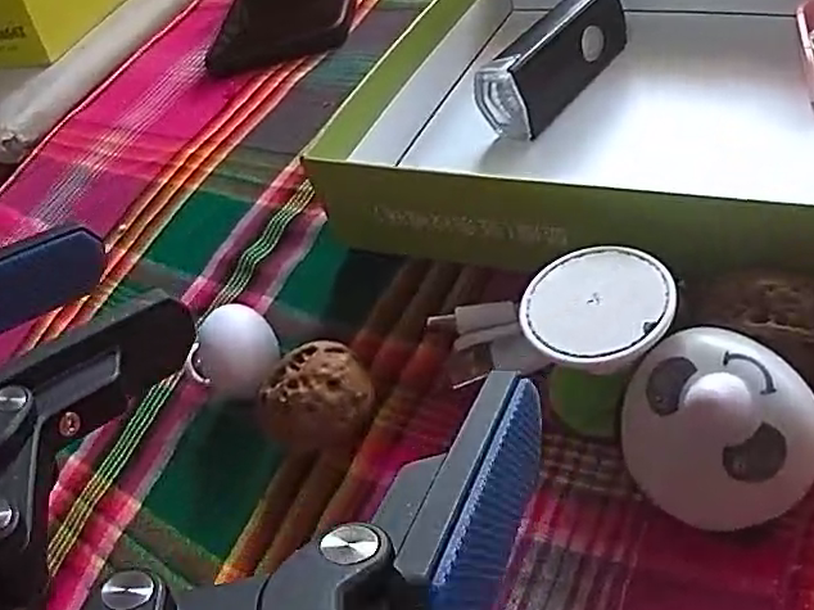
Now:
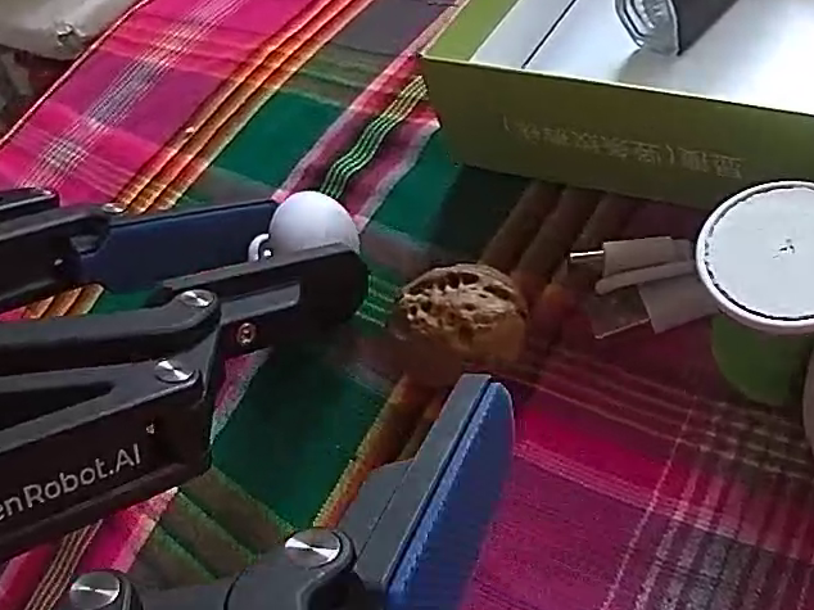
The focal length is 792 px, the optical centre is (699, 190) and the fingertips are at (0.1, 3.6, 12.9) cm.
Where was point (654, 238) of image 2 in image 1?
[499, 302]
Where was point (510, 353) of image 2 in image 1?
[380, 403]
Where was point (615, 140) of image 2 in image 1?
[465, 220]
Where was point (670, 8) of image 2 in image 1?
[520, 99]
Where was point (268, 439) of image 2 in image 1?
[206, 487]
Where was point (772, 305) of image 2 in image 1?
[578, 347]
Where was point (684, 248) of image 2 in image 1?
[518, 307]
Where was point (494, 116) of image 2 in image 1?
[367, 206]
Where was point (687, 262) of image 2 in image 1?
[519, 319]
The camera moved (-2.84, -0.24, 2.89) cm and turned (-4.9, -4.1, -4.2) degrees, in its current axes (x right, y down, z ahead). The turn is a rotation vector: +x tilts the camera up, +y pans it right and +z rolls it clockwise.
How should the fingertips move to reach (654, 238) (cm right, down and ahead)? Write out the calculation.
In image 1: (499, 302)
Lens distortion: too large to triangulate
Estimated depth ≈ 16.9 cm
Right of the camera = (x - centre x) * depth / focal length = (654 - 699) * 16.9 / 792 = -1.0 cm
Down from the camera = (y - centre y) * depth / focal length = (238 - 190) * 16.9 / 792 = 1.0 cm
From the fingertips = (right, down, depth) - fingertips = (-1.0, 1.0, 16.9) - (0.1, 3.6, 12.9) = (-1.1, -2.6, 4.0) cm
Is that point where the fingertips would close? no
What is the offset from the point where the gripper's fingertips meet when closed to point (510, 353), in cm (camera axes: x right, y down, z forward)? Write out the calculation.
In image 1: (380, 403)
Lens distortion: too large to triangulate
Estimated depth ≈ 14.9 cm
Right of the camera ≈ -3.7 cm
Down from the camera ≈ 3.2 cm
From the fingertips = (right, down, depth) - fingertips = (-3.7, 3.2, 14.9) - (0.1, 3.6, 12.9) = (-3.8, -0.4, 2.0) cm
Is that point where the fingertips would close? no
